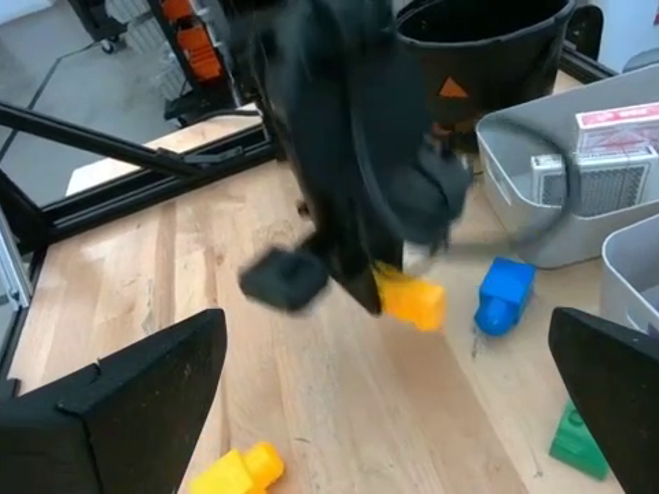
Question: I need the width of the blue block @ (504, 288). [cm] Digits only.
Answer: 3.3

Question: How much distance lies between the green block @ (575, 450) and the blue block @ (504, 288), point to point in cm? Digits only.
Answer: 11.7

